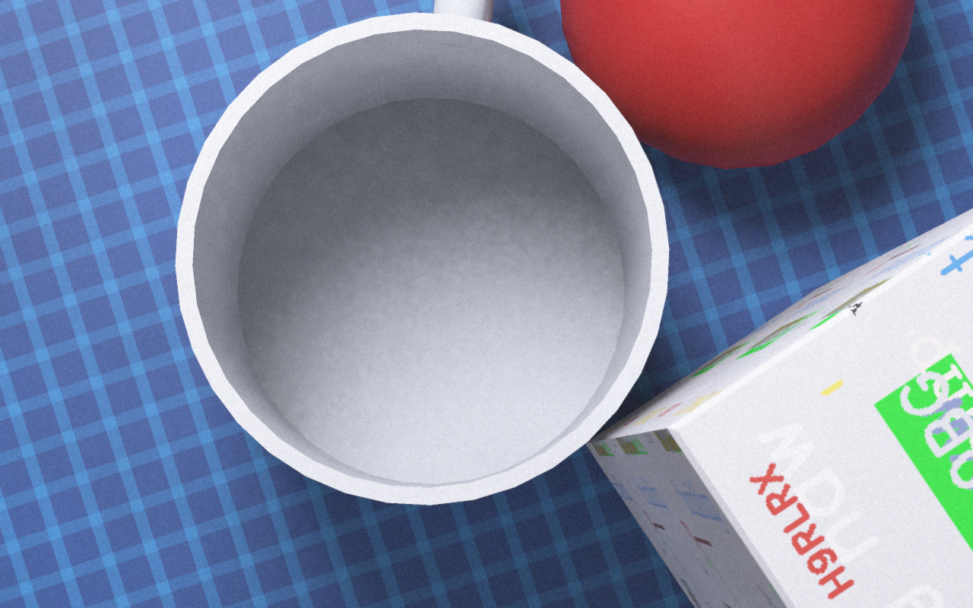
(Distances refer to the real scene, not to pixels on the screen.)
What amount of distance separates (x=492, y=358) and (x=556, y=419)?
0.018 metres

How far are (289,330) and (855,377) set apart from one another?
26.7 cm

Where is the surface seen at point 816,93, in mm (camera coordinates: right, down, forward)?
(63, -40, 542)

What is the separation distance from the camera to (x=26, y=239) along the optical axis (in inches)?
23.42

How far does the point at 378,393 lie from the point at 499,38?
114mm

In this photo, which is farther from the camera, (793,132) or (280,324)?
(280,324)

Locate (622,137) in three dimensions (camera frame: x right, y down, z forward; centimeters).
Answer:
(2.4, -2.9, 49.8)

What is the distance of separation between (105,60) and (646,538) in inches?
5.99

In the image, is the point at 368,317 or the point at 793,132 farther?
the point at 368,317

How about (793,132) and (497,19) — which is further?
(497,19)

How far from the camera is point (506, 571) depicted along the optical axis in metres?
0.591

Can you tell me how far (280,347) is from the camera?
0.590 meters

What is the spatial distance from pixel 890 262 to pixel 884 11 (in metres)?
0.142

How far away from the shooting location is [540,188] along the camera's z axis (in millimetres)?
592

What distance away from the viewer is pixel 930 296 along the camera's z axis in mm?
337

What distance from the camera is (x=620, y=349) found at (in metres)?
0.558

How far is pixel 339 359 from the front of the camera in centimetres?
59.0

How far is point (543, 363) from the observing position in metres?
0.590

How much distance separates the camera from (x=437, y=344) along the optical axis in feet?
1.935

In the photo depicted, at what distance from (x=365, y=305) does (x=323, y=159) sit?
32 mm

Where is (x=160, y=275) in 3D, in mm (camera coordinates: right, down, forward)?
(-69, -6, 595)
